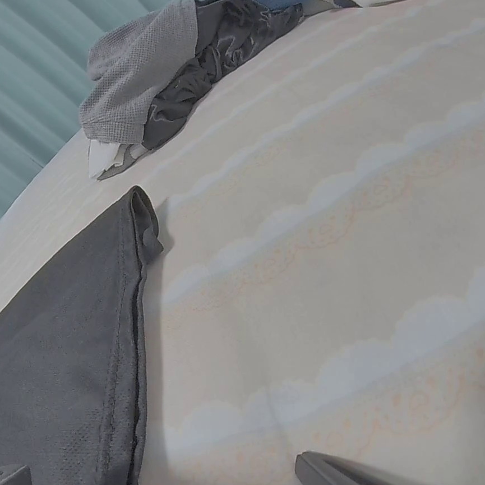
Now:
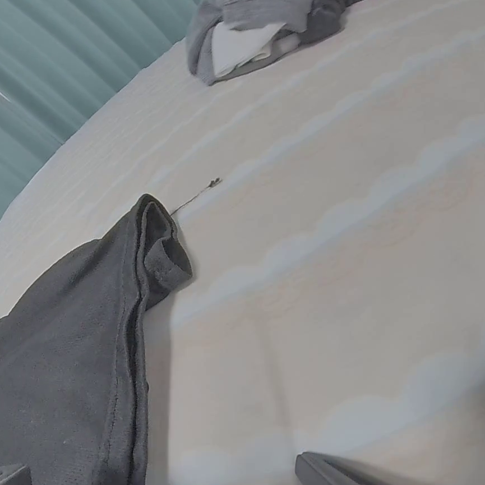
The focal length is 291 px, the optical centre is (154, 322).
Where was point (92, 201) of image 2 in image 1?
[14, 277]
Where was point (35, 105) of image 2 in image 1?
[15, 130]
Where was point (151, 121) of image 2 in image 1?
[63, 202]
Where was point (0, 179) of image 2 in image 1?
out of view
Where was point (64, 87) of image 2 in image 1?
[40, 112]
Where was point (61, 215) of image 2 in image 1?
[2, 278]
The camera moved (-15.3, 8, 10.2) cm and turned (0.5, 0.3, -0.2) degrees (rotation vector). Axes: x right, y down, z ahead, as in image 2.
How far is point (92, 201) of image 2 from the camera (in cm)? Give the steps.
In image 1: (14, 277)
Lens distortion: too large to triangulate
Depth by eye ≈ 33.9 cm
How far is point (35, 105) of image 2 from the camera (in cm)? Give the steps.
In image 1: (15, 130)
Lens distortion: too large to triangulate
Depth by eye ≈ 125.3 cm
